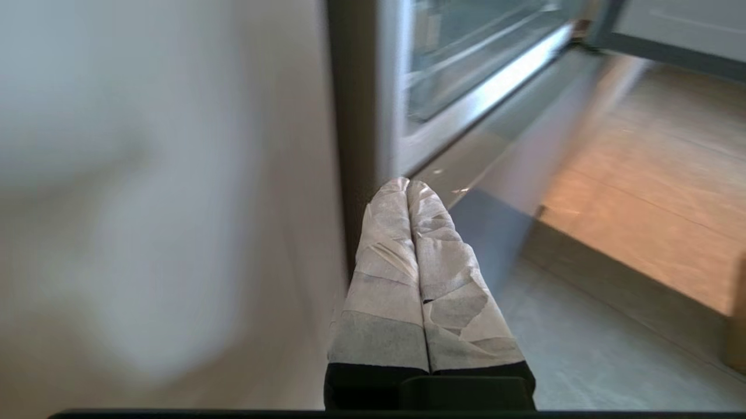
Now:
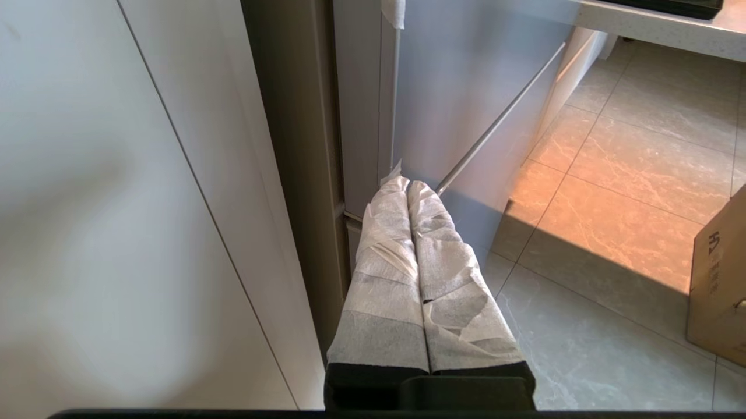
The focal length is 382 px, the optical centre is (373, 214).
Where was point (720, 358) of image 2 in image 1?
out of view
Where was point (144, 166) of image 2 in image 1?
[232, 123]
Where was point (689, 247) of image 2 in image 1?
[731, 267]
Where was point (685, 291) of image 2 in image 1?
[722, 311]
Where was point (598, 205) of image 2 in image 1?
[636, 217]
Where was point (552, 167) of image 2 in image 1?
[590, 176]
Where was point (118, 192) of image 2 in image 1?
[210, 143]
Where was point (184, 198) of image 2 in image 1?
[258, 156]
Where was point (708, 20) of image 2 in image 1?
out of view
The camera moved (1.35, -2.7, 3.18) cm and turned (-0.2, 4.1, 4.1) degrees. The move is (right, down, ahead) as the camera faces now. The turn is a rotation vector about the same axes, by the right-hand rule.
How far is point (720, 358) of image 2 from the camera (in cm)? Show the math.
Same point in image 1: out of view, so can't triangulate
Depth ≈ 116.9 cm
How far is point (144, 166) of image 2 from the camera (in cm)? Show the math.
Same point in image 1: (232, 123)
Lens distortion: small
Corrected for the turn = (232, 123) rotated by (0.2, -4.1, -4.1) degrees = (193, 130)
Parallax in x = 193 - 144 = 49 px
Pixels from centre = 193 - 373 = -180 px
Depth = (focal length × move right - pixels from centre × move ahead) / parallax = (382 × 1.35 - (-180) × 3.18) / 49 = (515.7 - (-572.4)) / 49 = 1088.1 / 49 = 22.2 cm
